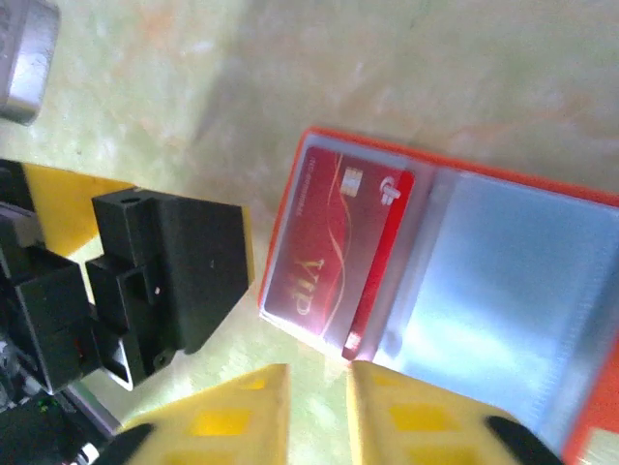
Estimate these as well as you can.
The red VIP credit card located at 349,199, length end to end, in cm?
8.3
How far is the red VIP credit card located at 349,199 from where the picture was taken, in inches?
6.5
